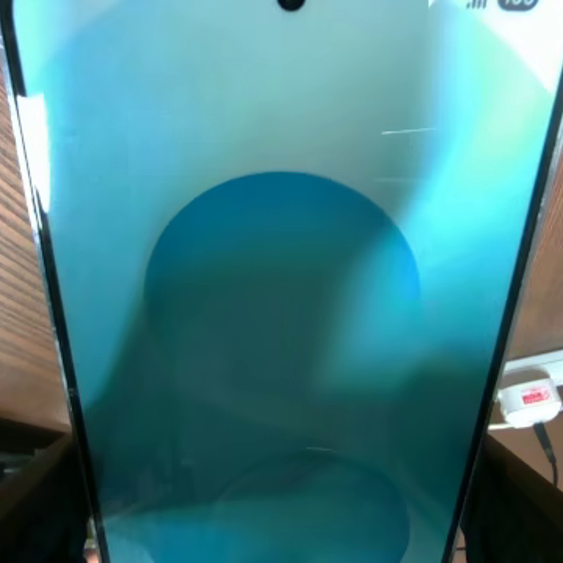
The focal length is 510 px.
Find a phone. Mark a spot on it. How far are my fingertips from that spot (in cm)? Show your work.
Where the fingertips would meet: pixel (277, 462), depth: about 9.5 cm
Phone: pixel (290, 150), depth: about 6.5 cm
Forward = object depth - fingertip depth = 6.5 - 9.5 = -3.0 cm
Right of the fingertips: about 0.2 cm
Down from the fingertips: about -5.1 cm
Total distance = sqrt(forward^2 + right^2 + down^2) = sqrt((-3.0)^2 + 0.2^2 + (-5.1)^2) = 5.9 cm
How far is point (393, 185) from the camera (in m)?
0.07
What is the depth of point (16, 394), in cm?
37.8
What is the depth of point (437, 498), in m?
0.09
